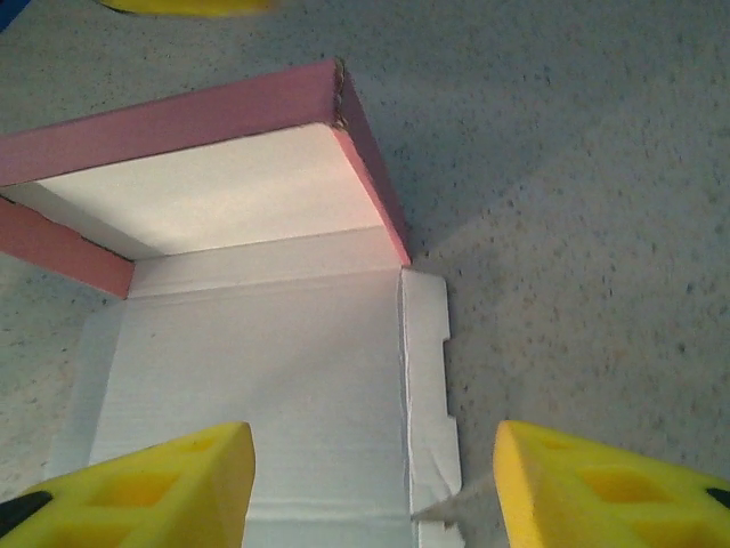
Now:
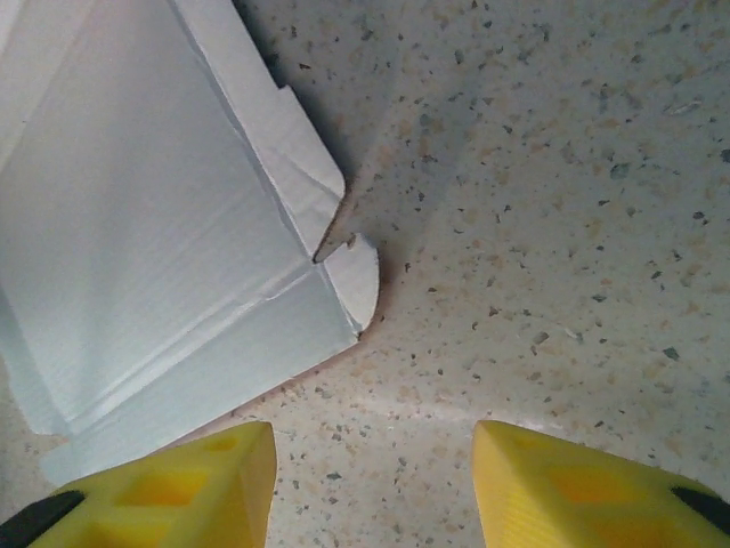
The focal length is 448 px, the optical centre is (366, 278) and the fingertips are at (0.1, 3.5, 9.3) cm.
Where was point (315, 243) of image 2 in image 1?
[418, 508]
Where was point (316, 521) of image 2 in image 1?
out of view
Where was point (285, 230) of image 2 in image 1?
[403, 487]
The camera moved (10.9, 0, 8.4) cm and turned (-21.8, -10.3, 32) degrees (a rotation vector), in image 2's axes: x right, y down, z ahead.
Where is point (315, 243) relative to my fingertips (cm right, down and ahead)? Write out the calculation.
Match in image 1: (418, 508)
Lens distortion: small
With the camera's turn undone = (418, 508) rotated by (21.8, 10.3, -32) degrees = (556, 255)
Disparity in x = 556 - 315 = 241 px
Pixels from centre = 556 - 366 = 190 px
Depth = (focal length × move right - pixels from centre × move ahead) / disparity = (448 × 10.9 - 190 × 8.4) / 241 = (4883.2 - 1596) / 241 = 3287.2 / 241 = 13.6 cm
Right of the camera = (x - centre x) × depth / focal length = (315 - 366) × 13.6 / 448 = -1.5 cm
Down from the camera = (y - centre y) × depth / focal length = (243 - 278) × 13.6 / 448 = -1.1 cm
Offset = (right, down, depth) - fingertips = (-1.5, -1.1, 13.6) - (0.1, 3.5, 9.3) = (-1.6, -4.6, 4.3) cm
Is that point where the fingertips would close? no
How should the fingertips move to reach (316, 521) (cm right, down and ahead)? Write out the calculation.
Match in image 1: out of view, so can't triangulate
Depth ≈ 15.2 cm
Right of the camera = (x - centre x) × depth / focal length = (316 - 366) × 15.2 / 448 = -1.7 cm
Down from the camera = (y - centre y) × depth / focal length = (521 - 278) × 15.2 / 448 = 8.2 cm
Offset = (right, down, depth) - fingertips = (-1.7, 8.2, 15.2) - (0.1, 3.5, 9.3) = (-1.8, 4.7, 5.9) cm
Is that point where the fingertips would close? no
